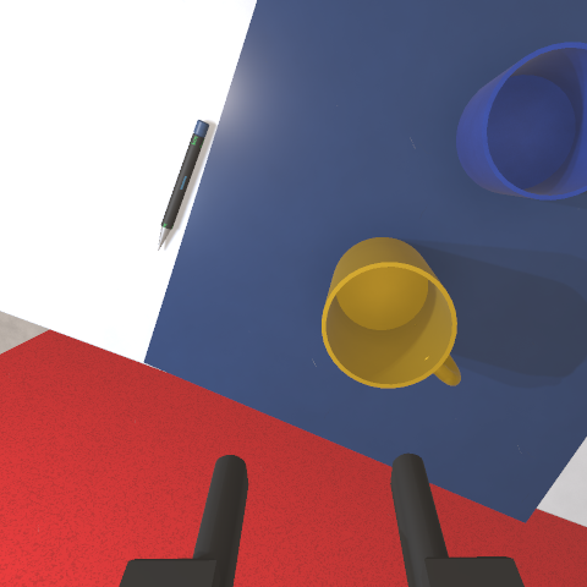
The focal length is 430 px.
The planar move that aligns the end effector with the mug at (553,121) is 18.2 cm to the right and 6.3 cm up.
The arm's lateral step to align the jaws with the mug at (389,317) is 6.6 cm to the right.
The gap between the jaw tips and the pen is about 30.6 cm.
